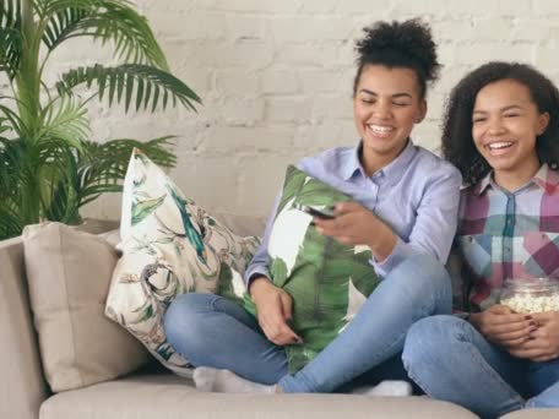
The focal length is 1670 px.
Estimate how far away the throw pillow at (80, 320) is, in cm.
330.4
